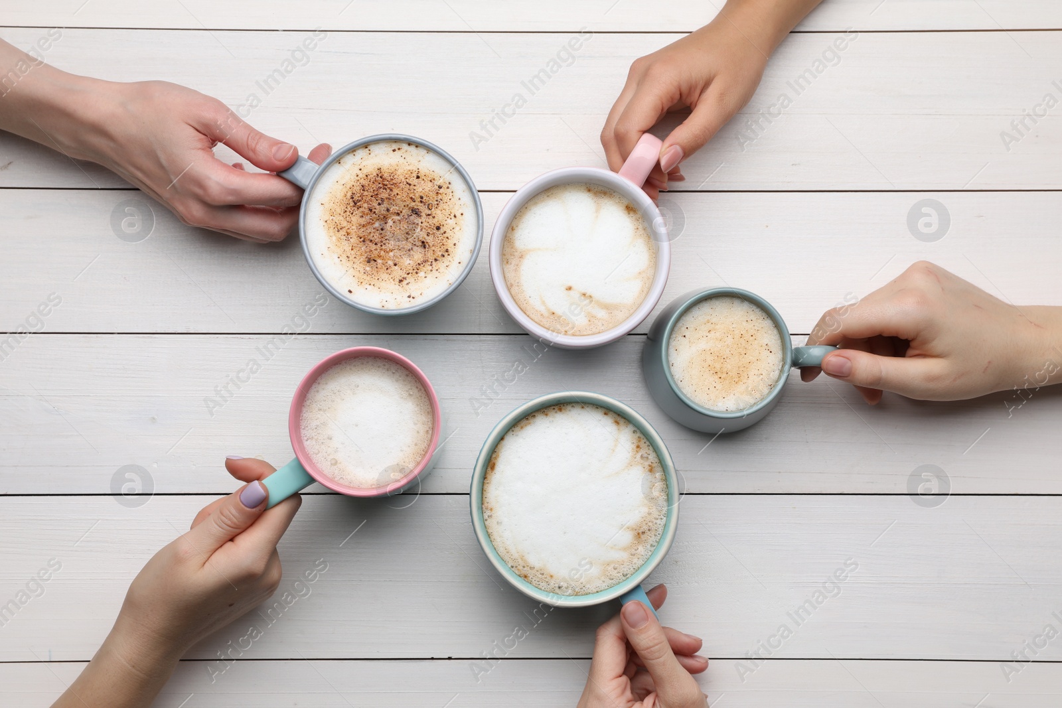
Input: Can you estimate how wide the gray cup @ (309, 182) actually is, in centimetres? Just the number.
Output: 10.1
